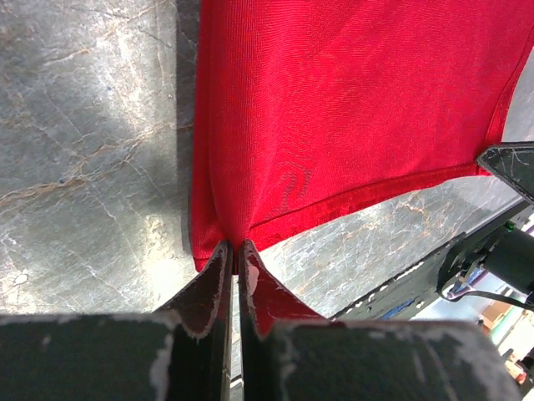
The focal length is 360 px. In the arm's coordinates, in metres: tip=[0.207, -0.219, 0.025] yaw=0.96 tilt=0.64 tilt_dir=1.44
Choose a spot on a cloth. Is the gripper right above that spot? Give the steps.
Cloth: at (353, 89)
Going straight down, the gripper lands at: (219, 229)
Error right in the picture ≈ 0.071 m
Error up in the picture ≈ 0.050 m
Picture right, in the arm's axes = (cos(yaw), sin(yaw)) = (cos(0.96), sin(0.96)) = (0.574, 0.819)
Picture up, in the arm's axes = (-sin(yaw), cos(yaw)) = (-0.819, 0.574)
Move = error right × picture right + error up × picture up = 0.071 × (0.574, 0.819) + 0.050 × (-0.819, 0.574) = (0.000, 0.087) m
Goal = tip + move = (0.207, -0.219) + (0.000, 0.087) = (0.207, -0.132) m
Distance to move = √(0.000² + 0.087²) = 0.087 m
Lined up (within 0.02 m)? 0.087 ≥ 0.02, so no
